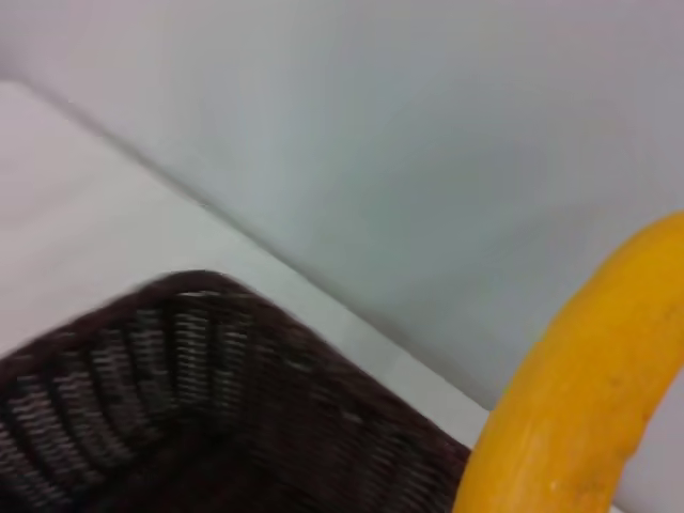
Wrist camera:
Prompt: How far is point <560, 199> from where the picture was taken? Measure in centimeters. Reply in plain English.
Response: From the viewpoint of this photo, point <560, 199> is 37.4 cm away.

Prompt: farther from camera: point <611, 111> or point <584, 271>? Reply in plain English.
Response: Between point <611, 111> and point <584, 271>, the one lying at greater depth is point <584, 271>.

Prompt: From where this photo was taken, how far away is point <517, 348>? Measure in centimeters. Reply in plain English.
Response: In camera coordinates, point <517, 348> has a depth of 45.8 cm.

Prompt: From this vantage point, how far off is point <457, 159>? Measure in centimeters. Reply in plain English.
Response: Point <457, 159> has a depth from the camera of 39.6 cm.

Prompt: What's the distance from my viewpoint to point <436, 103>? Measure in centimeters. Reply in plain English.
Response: Measured from the camera, point <436, 103> is 38.3 cm away.

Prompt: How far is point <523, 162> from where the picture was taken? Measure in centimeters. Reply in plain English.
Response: The distance between the camera and point <523, 162> comes out to 37.4 cm.

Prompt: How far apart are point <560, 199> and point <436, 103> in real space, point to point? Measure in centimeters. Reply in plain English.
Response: The estimated distance from point <436, 103> to point <560, 199> is 9.1 cm.

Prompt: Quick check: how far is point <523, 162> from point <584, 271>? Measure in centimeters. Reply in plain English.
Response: Straight-line distance, point <523, 162> to point <584, 271>: 7.8 cm.

